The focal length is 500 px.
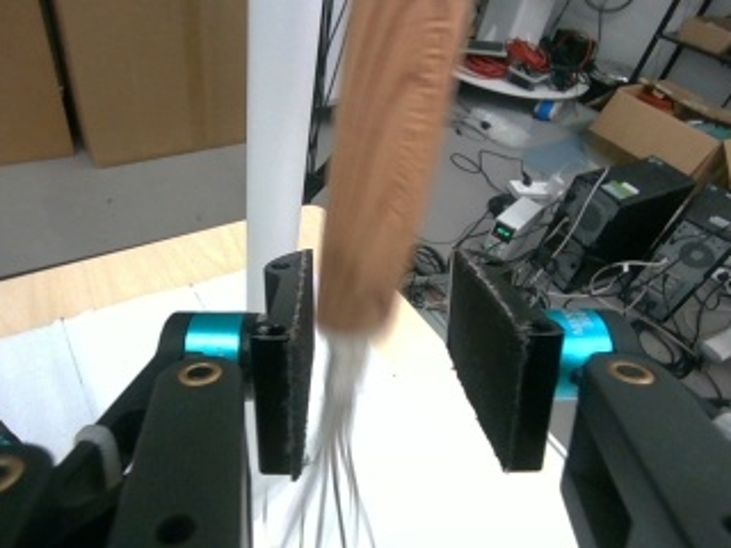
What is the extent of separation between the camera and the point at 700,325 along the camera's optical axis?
65.28 inches

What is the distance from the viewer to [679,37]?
2.52 m

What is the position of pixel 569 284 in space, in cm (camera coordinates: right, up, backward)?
(64.8, -3.3, -163.1)

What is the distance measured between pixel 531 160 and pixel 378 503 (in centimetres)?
218.9

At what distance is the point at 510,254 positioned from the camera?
5.434 feet

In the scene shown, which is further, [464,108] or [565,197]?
[464,108]

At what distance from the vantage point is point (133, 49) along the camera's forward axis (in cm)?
149.6

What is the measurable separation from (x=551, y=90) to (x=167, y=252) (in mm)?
2584

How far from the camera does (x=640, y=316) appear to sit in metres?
1.62

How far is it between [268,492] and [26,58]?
1.66 meters

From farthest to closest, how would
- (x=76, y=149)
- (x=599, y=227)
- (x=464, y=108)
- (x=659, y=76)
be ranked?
(x=659, y=76) > (x=464, y=108) > (x=76, y=149) > (x=599, y=227)

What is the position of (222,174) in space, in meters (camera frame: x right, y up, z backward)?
(-0.523, 0.363, -1.779)

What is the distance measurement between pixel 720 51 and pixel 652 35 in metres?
0.48

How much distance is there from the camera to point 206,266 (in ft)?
1.84

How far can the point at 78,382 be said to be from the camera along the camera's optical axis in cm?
41.3

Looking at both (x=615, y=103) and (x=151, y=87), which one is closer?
(x=151, y=87)

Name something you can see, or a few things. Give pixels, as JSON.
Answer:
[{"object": "handle", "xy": [391, 160]}]

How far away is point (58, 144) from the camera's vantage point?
5.391ft
